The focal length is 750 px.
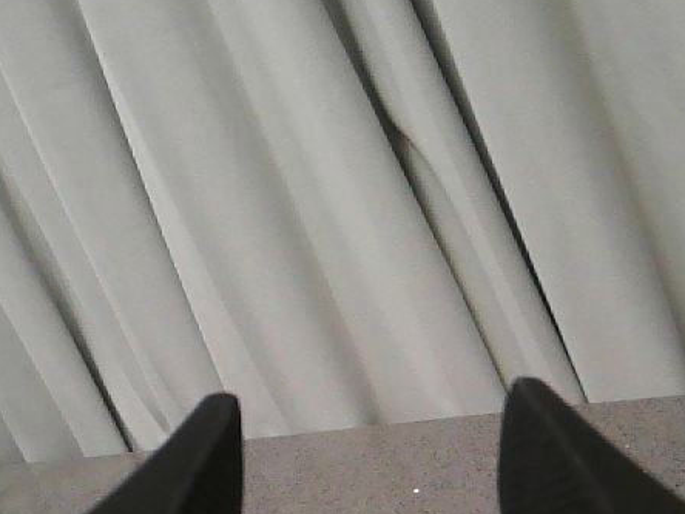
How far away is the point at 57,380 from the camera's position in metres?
1.140

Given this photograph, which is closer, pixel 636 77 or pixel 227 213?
pixel 636 77

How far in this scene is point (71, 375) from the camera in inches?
44.17

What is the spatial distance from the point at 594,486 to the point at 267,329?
2.650 feet

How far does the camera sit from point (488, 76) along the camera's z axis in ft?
2.075

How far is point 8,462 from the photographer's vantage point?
52.17 inches

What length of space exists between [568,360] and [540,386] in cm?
63.7

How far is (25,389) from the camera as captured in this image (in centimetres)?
120.3

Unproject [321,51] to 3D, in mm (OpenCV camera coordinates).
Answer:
(-20, -193, 708)

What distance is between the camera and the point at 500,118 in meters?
0.641

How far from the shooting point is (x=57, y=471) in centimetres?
118.1

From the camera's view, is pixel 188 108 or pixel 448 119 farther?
pixel 188 108

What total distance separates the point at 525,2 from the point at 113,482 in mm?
803

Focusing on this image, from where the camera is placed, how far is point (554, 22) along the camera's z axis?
610 millimetres

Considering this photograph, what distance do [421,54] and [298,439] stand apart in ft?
1.576

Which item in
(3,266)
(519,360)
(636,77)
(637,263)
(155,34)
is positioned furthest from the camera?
(3,266)

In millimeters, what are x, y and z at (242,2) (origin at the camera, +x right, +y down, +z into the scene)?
(-96, -245, 727)

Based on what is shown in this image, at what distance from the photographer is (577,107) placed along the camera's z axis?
62.3 centimetres

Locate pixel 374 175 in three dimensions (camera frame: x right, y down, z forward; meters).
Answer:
(0.031, -0.079, 0.728)

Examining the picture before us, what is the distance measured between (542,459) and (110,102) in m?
0.880

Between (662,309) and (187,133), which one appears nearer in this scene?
(662,309)

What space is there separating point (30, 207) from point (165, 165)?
0.284 meters

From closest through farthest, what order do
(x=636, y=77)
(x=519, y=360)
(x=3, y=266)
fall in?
(x=636, y=77) < (x=519, y=360) < (x=3, y=266)
